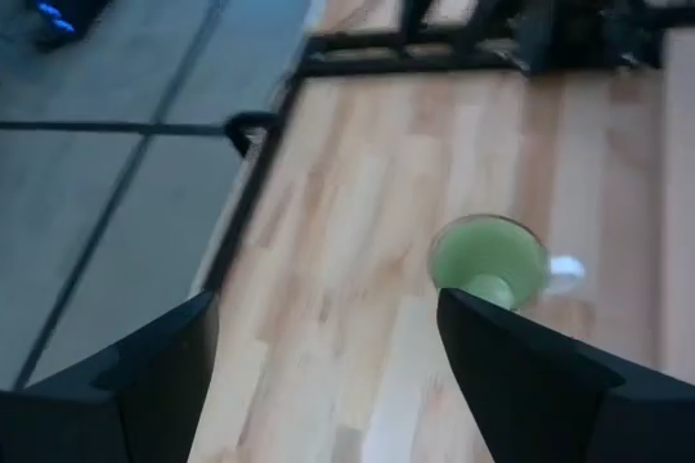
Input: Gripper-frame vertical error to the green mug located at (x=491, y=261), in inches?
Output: Move 3 in down.
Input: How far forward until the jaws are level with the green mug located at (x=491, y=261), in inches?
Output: The green mug located at (x=491, y=261): 9 in.
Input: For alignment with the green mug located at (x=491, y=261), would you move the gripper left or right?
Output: Hmm, right.
